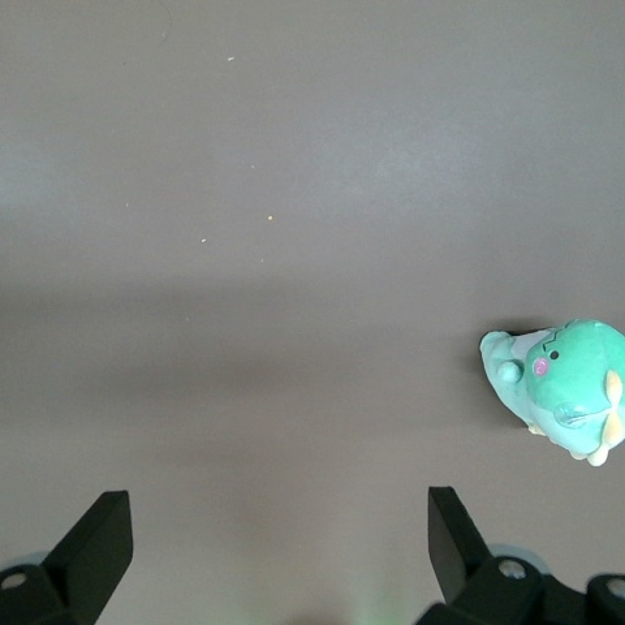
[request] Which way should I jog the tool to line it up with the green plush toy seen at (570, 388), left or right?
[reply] right
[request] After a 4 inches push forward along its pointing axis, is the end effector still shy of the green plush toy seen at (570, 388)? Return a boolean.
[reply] true
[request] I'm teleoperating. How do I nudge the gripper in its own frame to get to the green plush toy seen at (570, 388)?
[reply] 9.4 inches right, then 1.4 inches down, then 10.5 inches forward
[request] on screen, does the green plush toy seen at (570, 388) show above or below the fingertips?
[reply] above
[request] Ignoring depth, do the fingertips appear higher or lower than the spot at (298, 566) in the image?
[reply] higher
